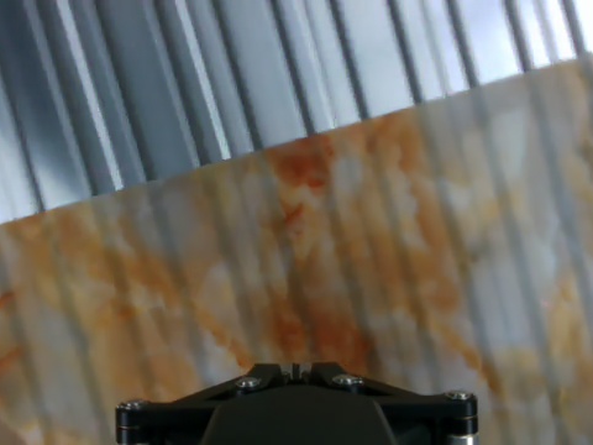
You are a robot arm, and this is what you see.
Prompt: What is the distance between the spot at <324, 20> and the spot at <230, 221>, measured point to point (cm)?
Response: Looks like 16cm.

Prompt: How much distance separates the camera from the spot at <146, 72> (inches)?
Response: Somewhere near 16in.

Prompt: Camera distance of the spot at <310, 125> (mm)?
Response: The depth is 394mm.

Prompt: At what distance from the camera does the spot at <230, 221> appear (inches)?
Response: Roughly 16in from the viewpoint.

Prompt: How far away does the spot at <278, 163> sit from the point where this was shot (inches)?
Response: The spot at <278, 163> sits about 16in away.

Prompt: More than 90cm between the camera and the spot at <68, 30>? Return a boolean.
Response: False

